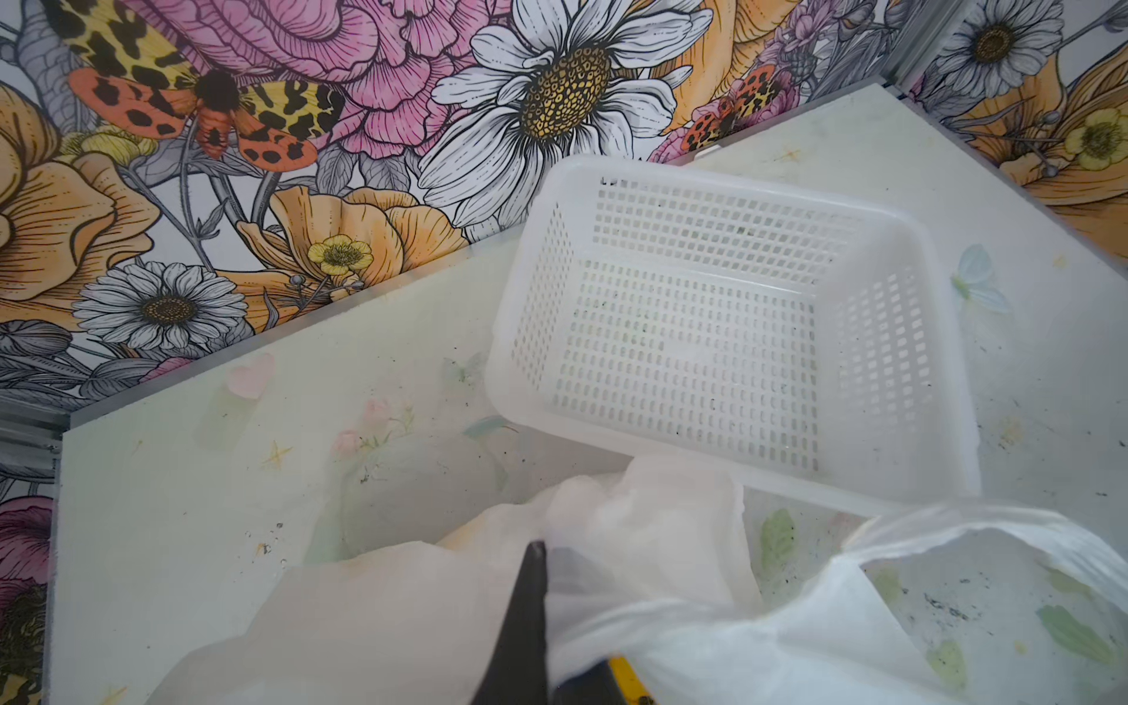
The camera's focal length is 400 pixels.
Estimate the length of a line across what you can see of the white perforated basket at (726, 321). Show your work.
Actual size ≈ 35.6 cm
Opposite edges: (512, 268), (967, 386)
Size in the image = √((967 − 512)² + (386 − 268)²) = 470 px
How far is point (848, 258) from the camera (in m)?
0.399
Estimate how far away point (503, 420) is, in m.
0.401
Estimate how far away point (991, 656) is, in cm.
31.1
